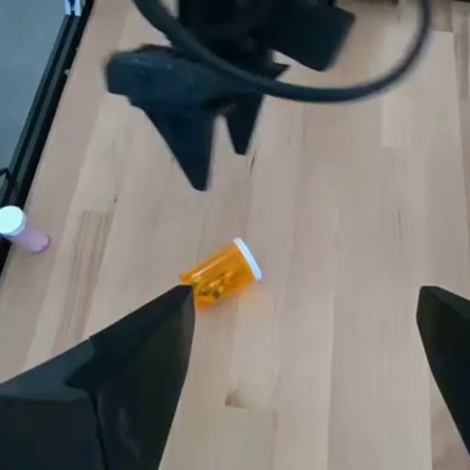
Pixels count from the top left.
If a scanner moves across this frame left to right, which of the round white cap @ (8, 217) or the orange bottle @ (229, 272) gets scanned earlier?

the round white cap

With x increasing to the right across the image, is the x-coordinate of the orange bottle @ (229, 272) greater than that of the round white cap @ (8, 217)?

yes

